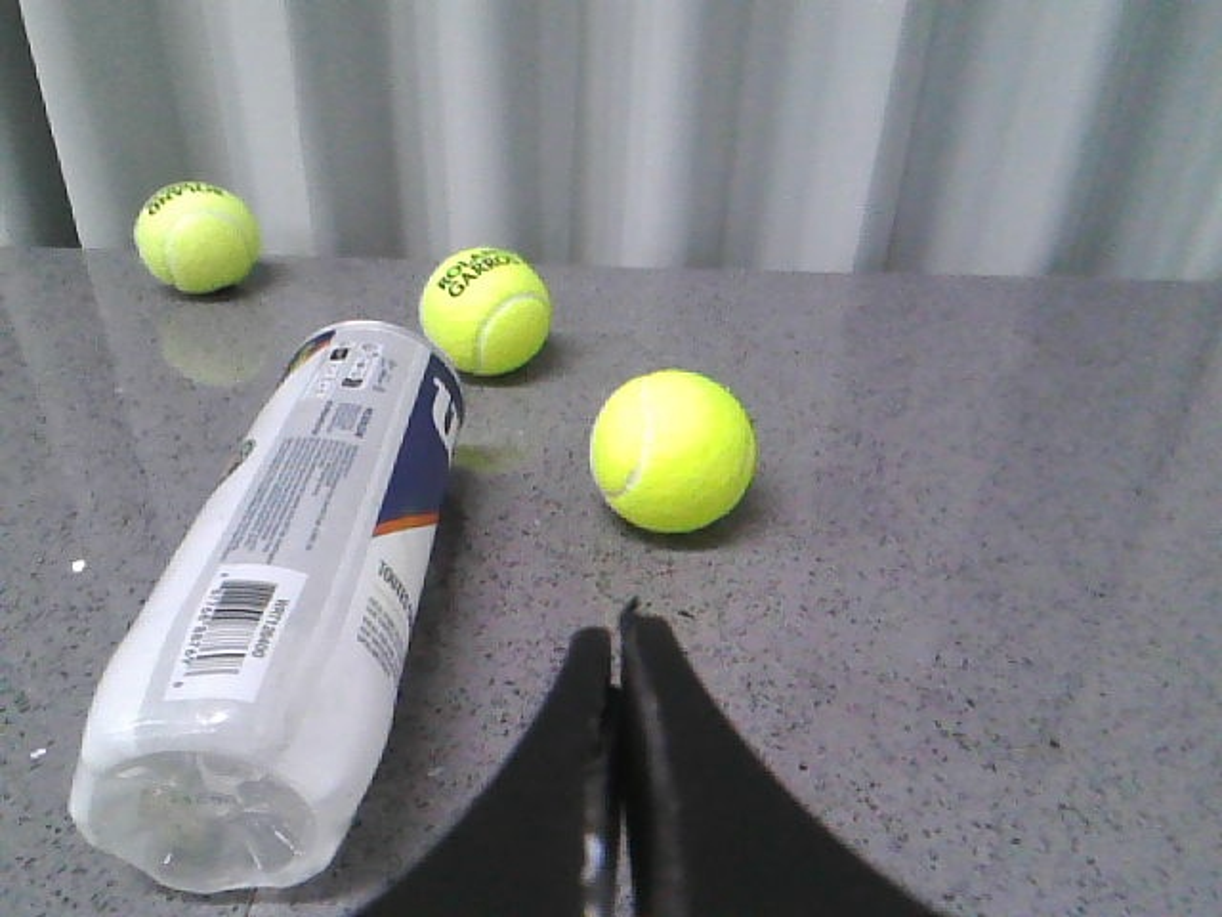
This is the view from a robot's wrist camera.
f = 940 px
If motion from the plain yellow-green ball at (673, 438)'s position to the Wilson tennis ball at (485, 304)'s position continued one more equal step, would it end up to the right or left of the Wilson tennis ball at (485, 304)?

left

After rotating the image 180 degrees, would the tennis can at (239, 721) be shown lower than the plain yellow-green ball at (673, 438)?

no

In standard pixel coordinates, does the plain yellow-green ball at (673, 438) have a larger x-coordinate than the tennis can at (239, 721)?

yes

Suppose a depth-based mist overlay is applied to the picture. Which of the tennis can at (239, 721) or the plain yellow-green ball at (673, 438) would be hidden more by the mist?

the plain yellow-green ball

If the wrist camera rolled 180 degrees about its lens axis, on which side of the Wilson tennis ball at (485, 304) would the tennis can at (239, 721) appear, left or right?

right

